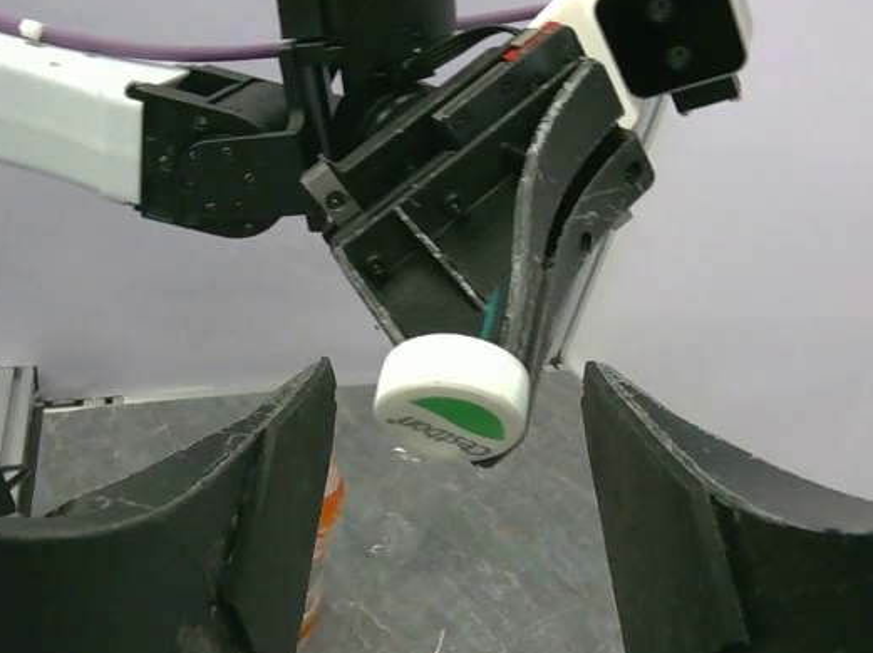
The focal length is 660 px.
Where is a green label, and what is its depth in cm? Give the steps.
Location: (461, 414)
Opposite edges: (428, 398), (504, 432)
Size in pixels = √((504 - 428)² + (432 - 398)²) = 83 px
True size ≈ 1.7 cm
Depth = focal length · true size / size in pixels = 660 · 1.7 / 83 = 13.5 cm
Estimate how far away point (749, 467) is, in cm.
8.9
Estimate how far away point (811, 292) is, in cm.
70.7
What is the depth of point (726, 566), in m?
0.067
